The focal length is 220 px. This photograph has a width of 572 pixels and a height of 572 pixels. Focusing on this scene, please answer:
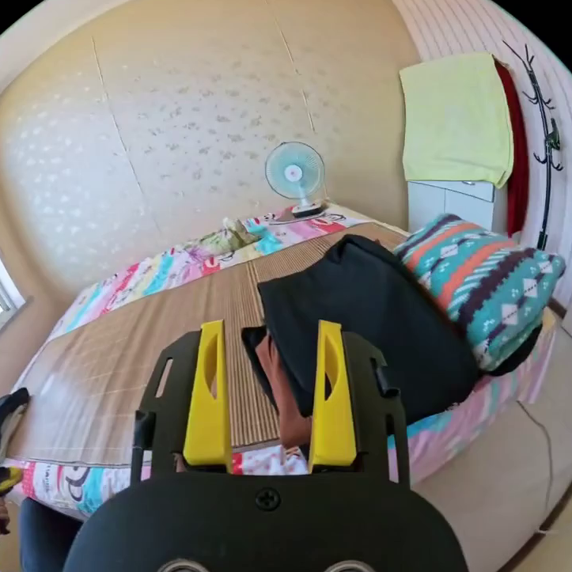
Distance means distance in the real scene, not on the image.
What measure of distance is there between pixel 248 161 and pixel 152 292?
114.6 centimetres

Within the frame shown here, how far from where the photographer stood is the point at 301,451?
288mm

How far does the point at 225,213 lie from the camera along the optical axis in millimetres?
1657

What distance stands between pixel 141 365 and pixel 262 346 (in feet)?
1.41

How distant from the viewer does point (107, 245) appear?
4.915ft

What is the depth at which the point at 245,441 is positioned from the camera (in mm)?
319

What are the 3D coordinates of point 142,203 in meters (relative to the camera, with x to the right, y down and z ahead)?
(-1.087, -0.690, 1.458)

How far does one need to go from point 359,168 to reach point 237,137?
3.137 ft

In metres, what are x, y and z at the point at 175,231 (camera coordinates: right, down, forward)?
(-0.865, -0.464, 1.618)

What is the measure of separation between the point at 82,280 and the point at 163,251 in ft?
2.98

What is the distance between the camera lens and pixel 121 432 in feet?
1.17

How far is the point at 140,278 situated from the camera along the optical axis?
4.298 ft

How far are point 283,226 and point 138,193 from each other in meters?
1.16

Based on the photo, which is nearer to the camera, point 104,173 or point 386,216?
point 104,173

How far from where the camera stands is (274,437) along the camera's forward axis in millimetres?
321

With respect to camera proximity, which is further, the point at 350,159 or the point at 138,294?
the point at 350,159

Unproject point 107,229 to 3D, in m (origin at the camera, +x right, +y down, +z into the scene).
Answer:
(-1.435, -0.545, 1.450)

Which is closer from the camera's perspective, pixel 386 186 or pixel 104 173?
pixel 104 173

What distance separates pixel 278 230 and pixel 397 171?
128.6cm

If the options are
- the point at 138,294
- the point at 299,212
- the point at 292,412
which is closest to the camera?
the point at 292,412

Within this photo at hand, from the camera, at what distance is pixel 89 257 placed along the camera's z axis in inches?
58.33

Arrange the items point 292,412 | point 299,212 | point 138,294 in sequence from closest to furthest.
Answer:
point 292,412 → point 138,294 → point 299,212

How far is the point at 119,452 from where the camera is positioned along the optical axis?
30.6 centimetres
